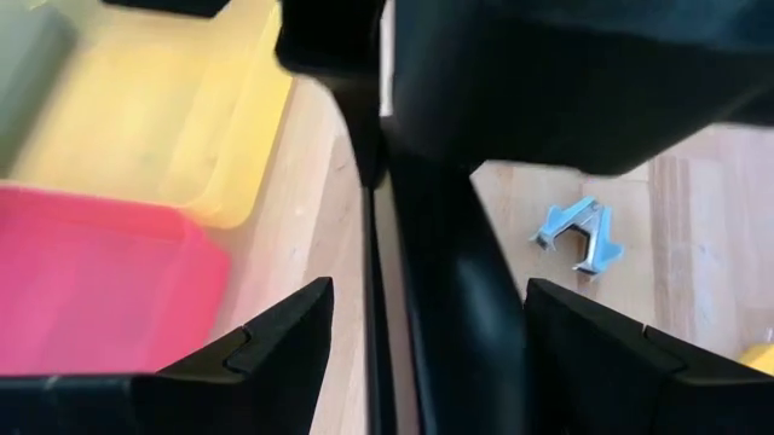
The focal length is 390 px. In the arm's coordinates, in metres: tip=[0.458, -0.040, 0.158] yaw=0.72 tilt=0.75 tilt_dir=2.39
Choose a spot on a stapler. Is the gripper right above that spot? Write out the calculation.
Stapler: pixel (454, 302)
Going straight down, the gripper lands at: (426, 290)
Gap right in the image ≈ 0.005 m
Gap up in the image ≈ -0.007 m
Image right, in the arm's axes = (cos(yaw), sin(yaw)) = (cos(0.72), sin(0.72)) = (0.752, 0.659)
Image up, in the arm's axes = (-sin(yaw), cos(yaw)) = (-0.659, 0.752)
Move = gap right × image right + gap up × image up = 0.005 × (0.752, 0.659) + (-0.007) × (-0.659, 0.752) = (0.008, -0.002) m
New position = tip + move = (0.458, -0.040) + (0.008, -0.002) = (0.466, -0.042) m
Distance to move = √(0.008² + (-0.002)²) = 0.008 m
Lined up (within 0.02 m)? 0.008 < 0.02, so yes
